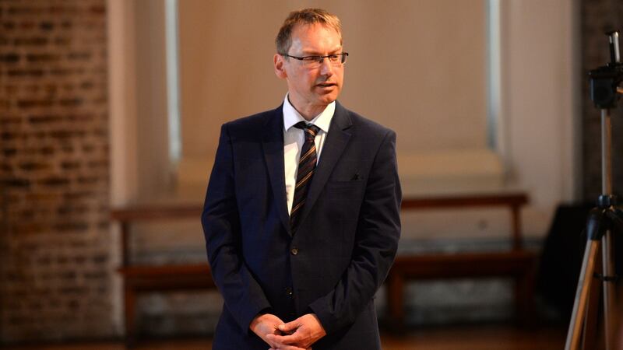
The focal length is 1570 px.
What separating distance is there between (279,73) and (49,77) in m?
6.03

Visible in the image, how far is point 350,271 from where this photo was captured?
13.2 feet

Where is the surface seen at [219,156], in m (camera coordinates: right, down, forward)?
(-0.25, -0.05, 4.26)

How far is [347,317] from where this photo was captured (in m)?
3.94

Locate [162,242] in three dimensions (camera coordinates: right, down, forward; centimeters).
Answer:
(-100, 45, 1047)

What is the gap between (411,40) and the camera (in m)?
10.9

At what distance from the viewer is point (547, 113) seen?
10633mm

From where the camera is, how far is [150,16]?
10766 millimetres

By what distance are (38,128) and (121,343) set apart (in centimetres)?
148

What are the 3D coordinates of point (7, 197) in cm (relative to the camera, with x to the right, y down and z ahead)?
(-195, 14, 1008)

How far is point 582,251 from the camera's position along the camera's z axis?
520 centimetres

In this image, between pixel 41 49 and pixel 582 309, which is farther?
pixel 41 49

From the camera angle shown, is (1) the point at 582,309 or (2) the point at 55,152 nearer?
(1) the point at 582,309

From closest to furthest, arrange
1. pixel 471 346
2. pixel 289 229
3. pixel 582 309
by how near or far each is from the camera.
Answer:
1. pixel 289 229
2. pixel 582 309
3. pixel 471 346

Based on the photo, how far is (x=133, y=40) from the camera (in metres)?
10.4

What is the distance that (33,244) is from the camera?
1013 centimetres

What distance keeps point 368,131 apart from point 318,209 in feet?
0.99

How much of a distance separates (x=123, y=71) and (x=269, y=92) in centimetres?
116

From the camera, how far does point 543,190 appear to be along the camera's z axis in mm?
10734

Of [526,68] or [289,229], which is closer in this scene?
[289,229]

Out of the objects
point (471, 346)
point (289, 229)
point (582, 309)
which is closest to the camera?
point (289, 229)

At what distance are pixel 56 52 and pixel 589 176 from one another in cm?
369

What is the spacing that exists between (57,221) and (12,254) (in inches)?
14.1
